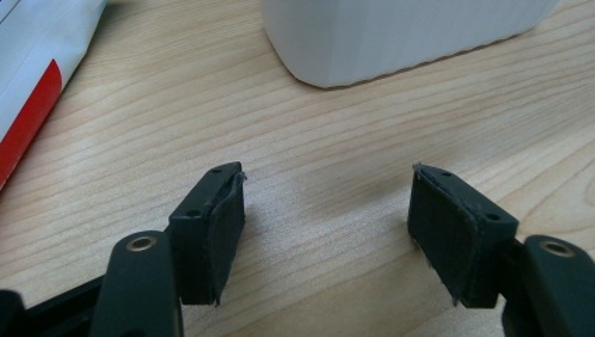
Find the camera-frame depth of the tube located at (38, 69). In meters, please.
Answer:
0.121m.
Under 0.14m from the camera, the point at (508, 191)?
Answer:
Yes.
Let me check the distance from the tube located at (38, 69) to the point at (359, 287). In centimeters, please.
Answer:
14.8cm.
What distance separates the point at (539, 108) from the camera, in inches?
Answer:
5.3in.
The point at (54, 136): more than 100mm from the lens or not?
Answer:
Yes.
